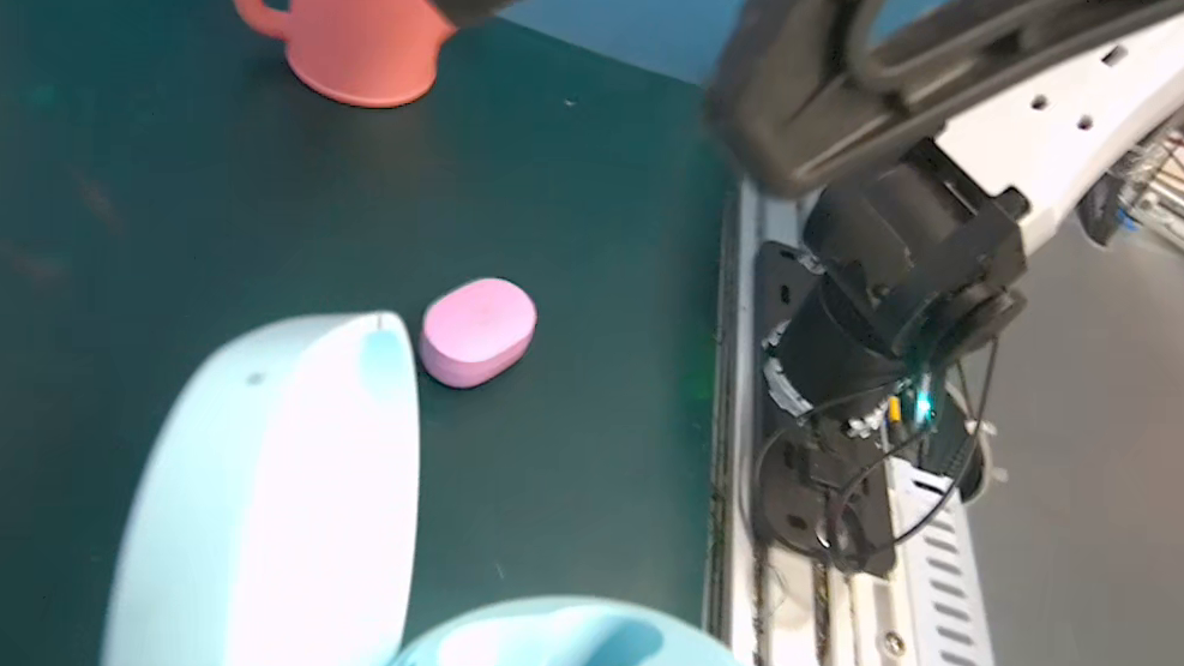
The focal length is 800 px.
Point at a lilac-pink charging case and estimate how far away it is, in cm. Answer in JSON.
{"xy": [479, 327], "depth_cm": 37.5}
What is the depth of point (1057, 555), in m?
0.419
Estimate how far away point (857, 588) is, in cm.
37.1
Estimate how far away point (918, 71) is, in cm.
8.8
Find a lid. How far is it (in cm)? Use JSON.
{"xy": [263, 567], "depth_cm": 8.0}
